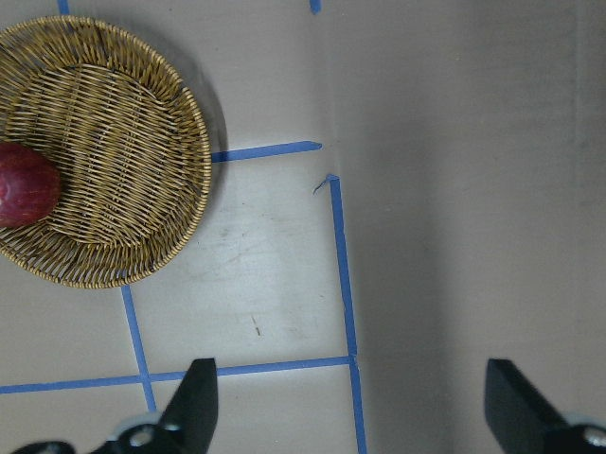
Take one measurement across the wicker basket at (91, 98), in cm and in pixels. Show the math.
True size ≈ 24.0 cm
Opposite edges: (105, 24), (105, 287)
Size in pixels = 287 - 24 = 263 px
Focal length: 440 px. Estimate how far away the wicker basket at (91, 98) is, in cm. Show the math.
Distance = focal length · true size / size in pixels = 440 · 24.0 / 263 = 40.2 cm
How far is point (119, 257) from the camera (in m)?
0.449
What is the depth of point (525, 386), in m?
0.120
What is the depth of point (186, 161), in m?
0.429
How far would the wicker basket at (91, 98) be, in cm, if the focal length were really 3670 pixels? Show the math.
Distance = focal length · true size / size in pixels = 3670 · 24.0 / 263 = 334.9 cm
